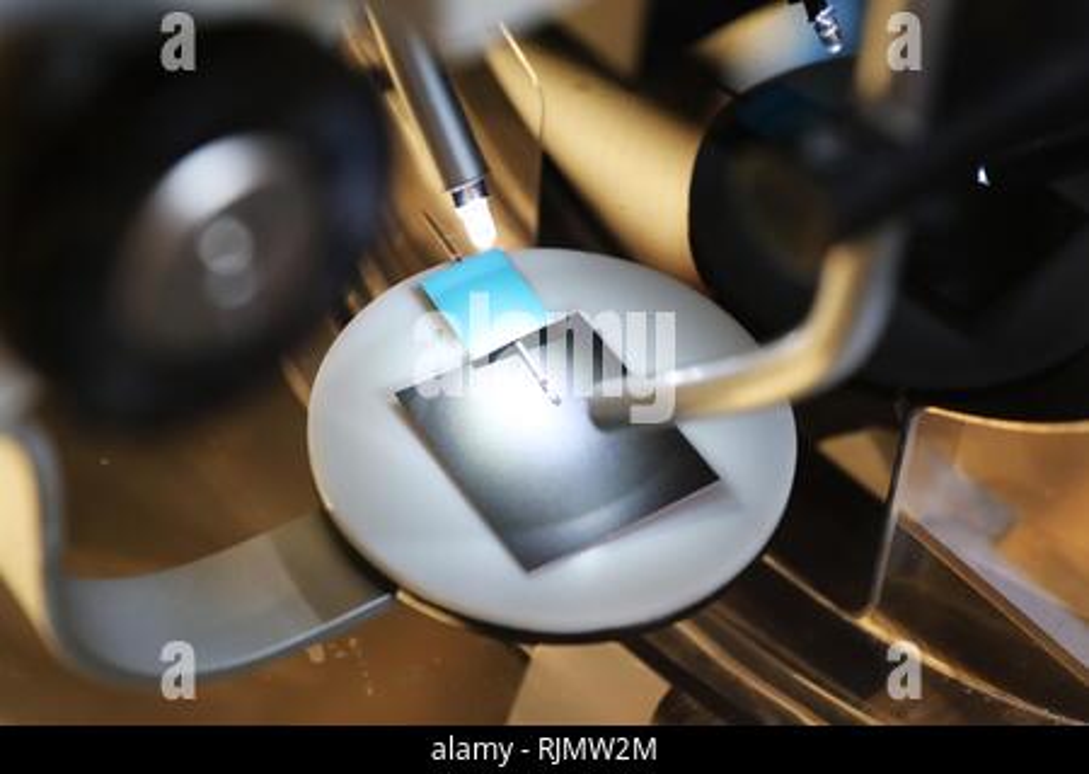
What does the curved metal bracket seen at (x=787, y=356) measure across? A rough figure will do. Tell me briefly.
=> About 1 centimetre across.
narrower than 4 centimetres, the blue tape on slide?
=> Yes
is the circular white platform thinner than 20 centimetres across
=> Yes
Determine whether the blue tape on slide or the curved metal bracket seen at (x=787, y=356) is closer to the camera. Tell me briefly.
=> The curved metal bracket, it seems.
